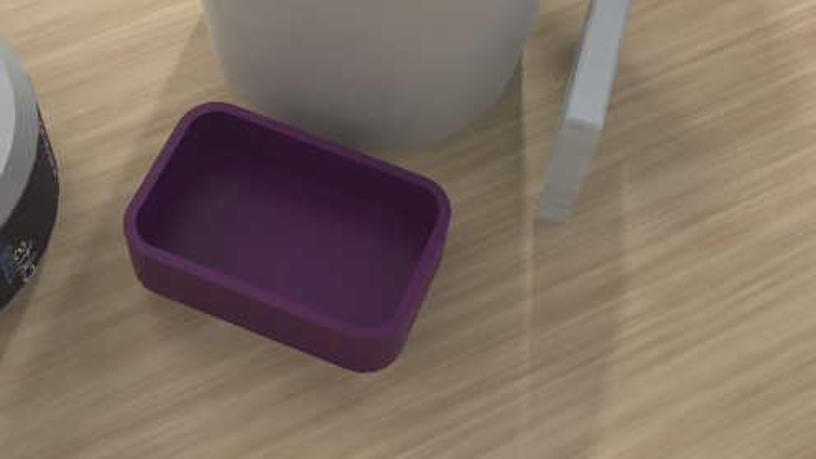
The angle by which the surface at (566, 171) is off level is 90°.
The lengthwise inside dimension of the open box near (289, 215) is 61 millimeters.
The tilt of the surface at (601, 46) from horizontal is 0°.
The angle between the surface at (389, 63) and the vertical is 3°.
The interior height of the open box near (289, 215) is 16 millimeters.
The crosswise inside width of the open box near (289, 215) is 38 millimeters.
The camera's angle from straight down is 29°.
